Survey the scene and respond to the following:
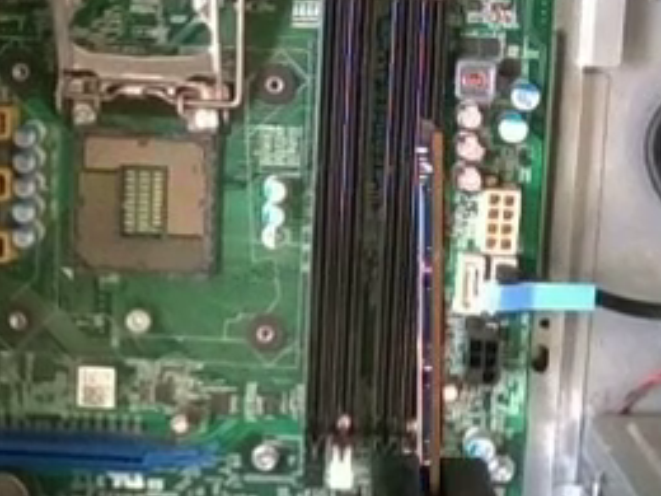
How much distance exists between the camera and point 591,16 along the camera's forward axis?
0.291m

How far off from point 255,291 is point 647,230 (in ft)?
0.404

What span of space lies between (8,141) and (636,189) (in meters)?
0.192

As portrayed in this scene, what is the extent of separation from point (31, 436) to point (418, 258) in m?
0.130

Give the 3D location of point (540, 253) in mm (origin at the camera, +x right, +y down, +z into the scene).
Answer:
(63, 1, 303)

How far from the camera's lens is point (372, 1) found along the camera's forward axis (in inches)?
11.12

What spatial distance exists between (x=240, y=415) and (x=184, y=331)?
3.1 cm

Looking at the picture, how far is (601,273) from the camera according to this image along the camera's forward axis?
317 mm

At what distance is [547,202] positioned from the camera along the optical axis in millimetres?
307

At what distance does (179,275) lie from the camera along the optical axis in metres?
0.305

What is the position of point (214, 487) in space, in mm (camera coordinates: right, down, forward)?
(-36, 74, 319)

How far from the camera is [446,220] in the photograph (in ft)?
0.960

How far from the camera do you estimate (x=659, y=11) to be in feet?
0.983

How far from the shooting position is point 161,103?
0.295 metres

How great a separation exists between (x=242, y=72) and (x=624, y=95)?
0.117m

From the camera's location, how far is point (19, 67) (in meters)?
0.295

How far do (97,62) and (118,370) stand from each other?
0.094 metres

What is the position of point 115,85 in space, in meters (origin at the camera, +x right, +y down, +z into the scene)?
(-0.062, -0.047, 0.290)
